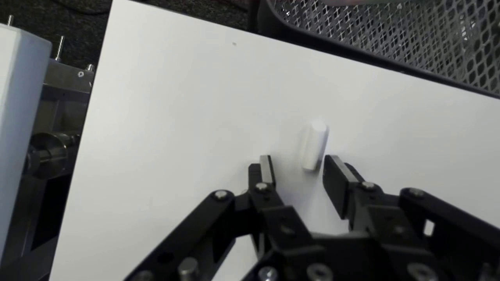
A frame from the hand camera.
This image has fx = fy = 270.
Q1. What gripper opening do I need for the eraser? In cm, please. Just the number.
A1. 1.4

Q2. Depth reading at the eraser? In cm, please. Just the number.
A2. 16.9

